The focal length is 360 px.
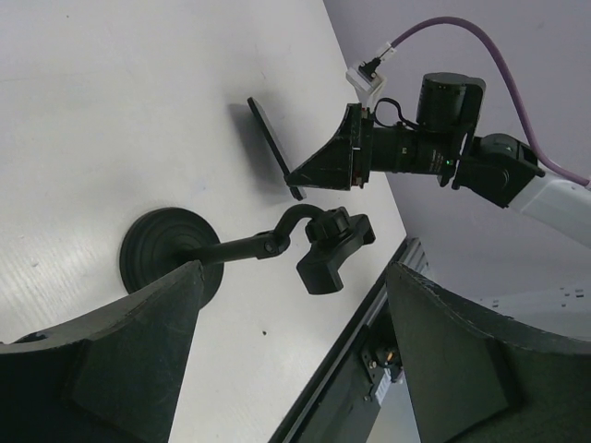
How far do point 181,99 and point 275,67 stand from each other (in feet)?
0.68

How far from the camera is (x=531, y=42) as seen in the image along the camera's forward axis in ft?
2.07

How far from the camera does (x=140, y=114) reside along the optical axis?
37.4 centimetres

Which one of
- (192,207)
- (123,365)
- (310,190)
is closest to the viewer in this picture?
(123,365)

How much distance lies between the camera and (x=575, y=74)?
0.62 metres

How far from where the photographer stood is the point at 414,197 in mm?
861

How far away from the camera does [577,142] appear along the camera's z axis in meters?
0.66

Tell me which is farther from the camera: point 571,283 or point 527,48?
point 571,283

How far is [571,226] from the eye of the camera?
0.40m

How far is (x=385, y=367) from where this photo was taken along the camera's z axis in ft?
2.17

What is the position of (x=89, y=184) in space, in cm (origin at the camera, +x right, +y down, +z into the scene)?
(-18.8, -3.9, 32.3)

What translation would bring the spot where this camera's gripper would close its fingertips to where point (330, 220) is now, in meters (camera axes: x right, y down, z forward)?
(0.023, -0.022, 0.090)

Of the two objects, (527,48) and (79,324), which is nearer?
(79,324)

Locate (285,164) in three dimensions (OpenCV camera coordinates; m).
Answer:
(-0.016, -0.084, 0.489)

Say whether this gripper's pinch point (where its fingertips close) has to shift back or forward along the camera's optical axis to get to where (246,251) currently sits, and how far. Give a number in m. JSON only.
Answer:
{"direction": "forward", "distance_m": 0.149}

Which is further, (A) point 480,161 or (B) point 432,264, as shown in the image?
(B) point 432,264

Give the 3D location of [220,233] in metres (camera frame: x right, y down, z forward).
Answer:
(-0.092, 0.008, 0.429)

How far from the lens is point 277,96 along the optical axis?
55.8cm

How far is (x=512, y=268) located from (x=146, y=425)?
2.925 feet

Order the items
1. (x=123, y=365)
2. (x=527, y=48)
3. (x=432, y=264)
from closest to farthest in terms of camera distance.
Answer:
(x=123, y=365) → (x=527, y=48) → (x=432, y=264)

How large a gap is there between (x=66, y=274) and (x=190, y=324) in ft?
0.73

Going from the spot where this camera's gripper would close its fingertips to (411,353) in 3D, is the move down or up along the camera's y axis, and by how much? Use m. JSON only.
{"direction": "down", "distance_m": 0.024}

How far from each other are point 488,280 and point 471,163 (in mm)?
550

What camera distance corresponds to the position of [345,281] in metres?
0.62

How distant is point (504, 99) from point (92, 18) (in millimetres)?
689

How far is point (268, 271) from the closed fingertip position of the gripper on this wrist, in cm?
33.5

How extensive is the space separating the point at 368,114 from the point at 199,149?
204mm
